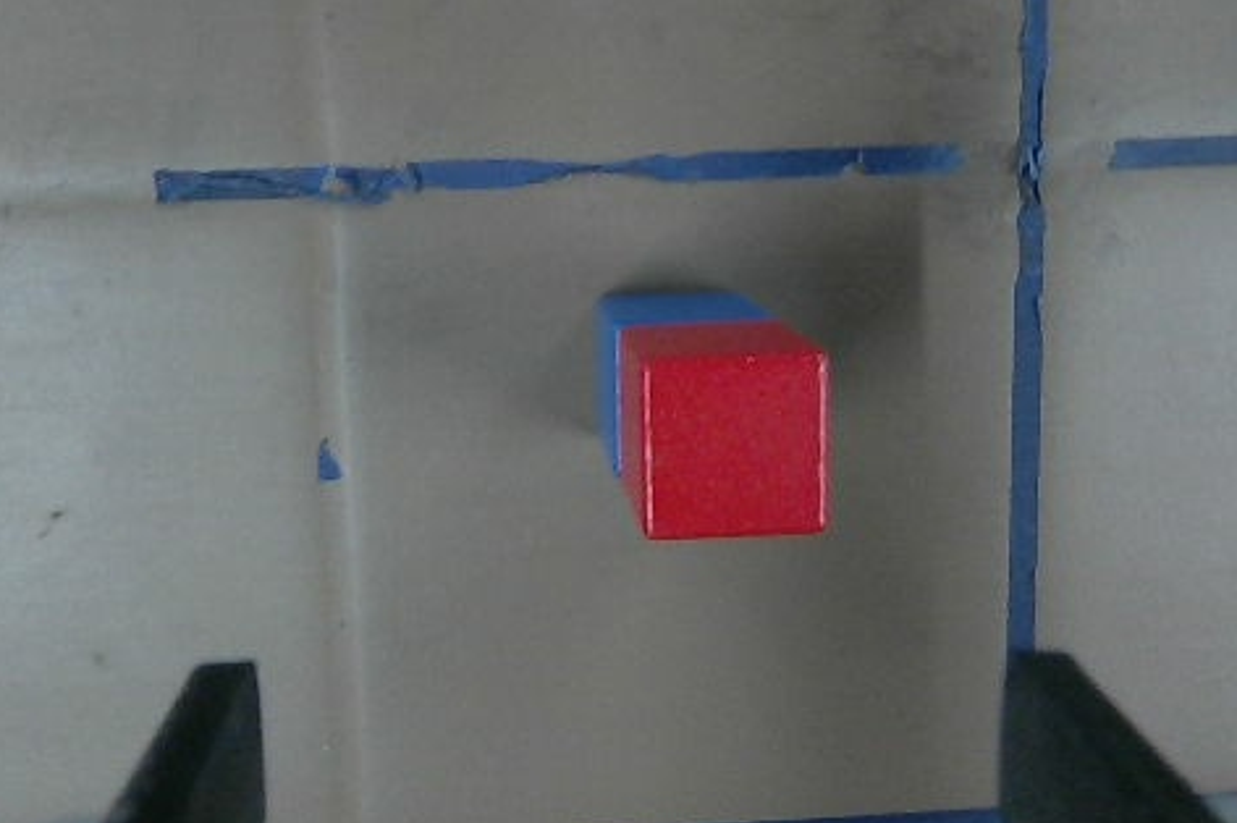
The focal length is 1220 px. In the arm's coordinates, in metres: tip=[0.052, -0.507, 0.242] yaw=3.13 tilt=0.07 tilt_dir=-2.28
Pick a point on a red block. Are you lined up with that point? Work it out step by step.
Red block: pixel (724, 402)
Where the gripper would land: (538, 377)
Error right in the image ≈ 0.044 m
Error up in the image ≈ 0.009 m (measured parallel to the ground, though from here the point appears below the landing spot)
Image right, in the arm's axes = (cos(yaw), sin(yaw)) = (cos(3.13), sin(3.13)) = (-1.000, 0.012)
Image up, in the arm's axes = (-sin(yaw), cos(yaw)) = (-0.012, -1.000)
Move = error right × image right + error up × image up = 0.044 × (-1.000, 0.012) + 0.009 × (-0.012, -1.000) = (-0.044, -0.008) m
Goal = tip + move = (0.052, -0.507) + (-0.044, -0.008) = (0.008, -0.515) m
Distance to move = √((-0.044)² + (-0.008)²) = 0.045 m
Lined up (within 0.02 m)? 0.045 ≥ 0.02, so no
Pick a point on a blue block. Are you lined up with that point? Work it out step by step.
Blue block: pixel (706, 305)
Where the gripper would land: (538, 377)
Error right in the image ≈ 0.054 m
Error up in the image ≈ 0.026 m
Image right, in the arm's axes = (cos(yaw), sin(yaw)) = (cos(3.13), sin(3.13)) = (-1.000, 0.012)
Image up, in the arm's axes = (-sin(yaw), cos(yaw)) = (-0.012, -1.000)
Move = error right × image right + error up × image up = 0.054 × (-1.000, 0.012) + 0.026 × (-0.012, -1.000) = (-0.054, -0.025) m
Goal = tip + move = (0.052, -0.507) + (-0.054, -0.025) = (-0.002, -0.532) m
Distance to move = √((-0.054)² + (-0.025)²) = 0.060 m
Lined up (within 0.02 m)? 0.060 ≥ 0.02, so no
